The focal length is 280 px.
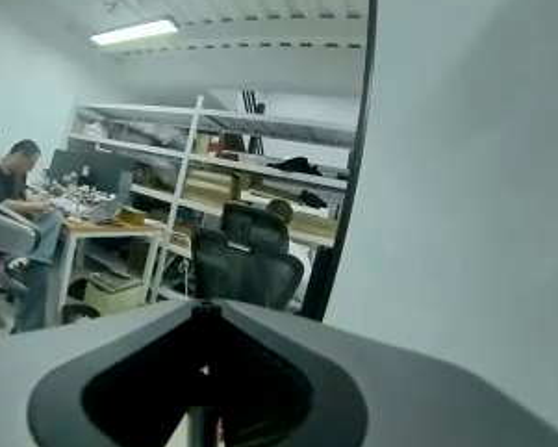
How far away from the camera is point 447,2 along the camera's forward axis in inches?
9.20

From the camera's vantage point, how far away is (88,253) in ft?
8.128

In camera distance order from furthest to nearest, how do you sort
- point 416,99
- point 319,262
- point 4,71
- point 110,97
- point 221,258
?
point 110,97
point 4,71
point 221,258
point 319,262
point 416,99

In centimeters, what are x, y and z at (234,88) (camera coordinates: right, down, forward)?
(-45.7, -151.9, 288.7)

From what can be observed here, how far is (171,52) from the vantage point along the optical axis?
284.0 centimetres

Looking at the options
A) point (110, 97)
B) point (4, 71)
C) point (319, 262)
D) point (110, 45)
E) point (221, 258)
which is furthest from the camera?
point (110, 97)

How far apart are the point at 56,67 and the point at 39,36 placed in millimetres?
402

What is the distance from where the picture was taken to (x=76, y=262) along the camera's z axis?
2383 mm

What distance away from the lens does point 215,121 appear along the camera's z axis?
7.804ft

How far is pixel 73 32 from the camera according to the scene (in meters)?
2.110

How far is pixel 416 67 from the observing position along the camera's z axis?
0.939 ft

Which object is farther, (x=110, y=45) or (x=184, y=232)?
(x=110, y=45)

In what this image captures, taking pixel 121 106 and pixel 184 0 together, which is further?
pixel 121 106

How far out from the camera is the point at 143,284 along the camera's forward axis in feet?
7.163

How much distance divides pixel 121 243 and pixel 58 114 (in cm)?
167.3

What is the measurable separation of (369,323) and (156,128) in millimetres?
4052

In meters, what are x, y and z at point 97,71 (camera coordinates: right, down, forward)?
(-2.205, -1.855, 2.632)

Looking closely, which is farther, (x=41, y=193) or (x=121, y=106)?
(x=121, y=106)

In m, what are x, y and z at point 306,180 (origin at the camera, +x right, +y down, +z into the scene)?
(0.204, -0.299, 2.022)

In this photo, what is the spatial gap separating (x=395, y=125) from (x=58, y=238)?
1784 mm

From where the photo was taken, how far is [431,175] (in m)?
0.266

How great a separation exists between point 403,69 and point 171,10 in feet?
9.175

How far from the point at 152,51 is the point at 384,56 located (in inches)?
144.23
